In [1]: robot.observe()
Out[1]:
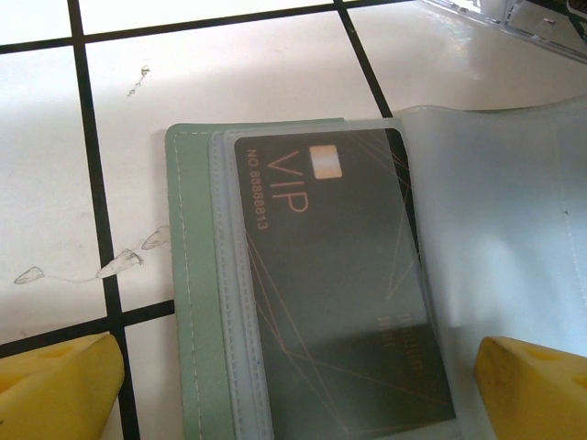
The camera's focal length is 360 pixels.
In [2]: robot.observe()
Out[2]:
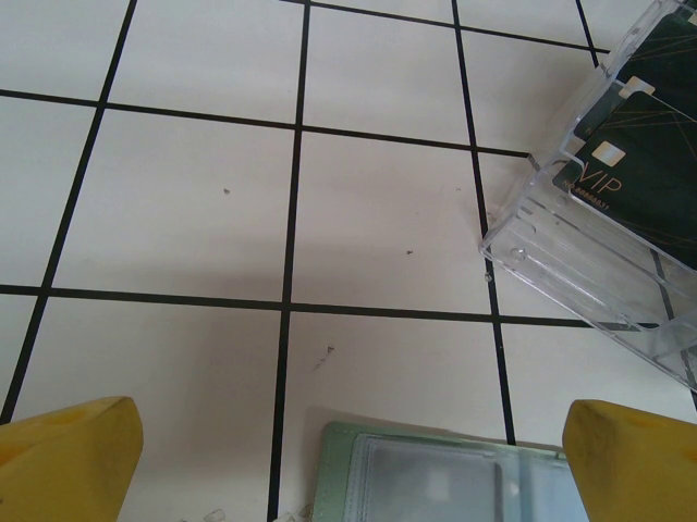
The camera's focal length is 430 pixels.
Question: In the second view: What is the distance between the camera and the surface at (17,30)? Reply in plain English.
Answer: 22.5 centimeters from the camera.

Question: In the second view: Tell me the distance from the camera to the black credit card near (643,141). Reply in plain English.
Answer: 17.7 centimeters.

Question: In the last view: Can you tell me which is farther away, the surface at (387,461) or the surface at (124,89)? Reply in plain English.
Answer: Looks like the surface at (124,89).

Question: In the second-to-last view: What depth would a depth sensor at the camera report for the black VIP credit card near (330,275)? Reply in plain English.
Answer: Depth: 9.9 centimeters.

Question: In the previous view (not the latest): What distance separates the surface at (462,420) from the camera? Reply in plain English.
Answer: Depth: 9.0 centimeters.

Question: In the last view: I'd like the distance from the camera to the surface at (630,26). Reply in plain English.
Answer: Approximately 31.6 centimeters.

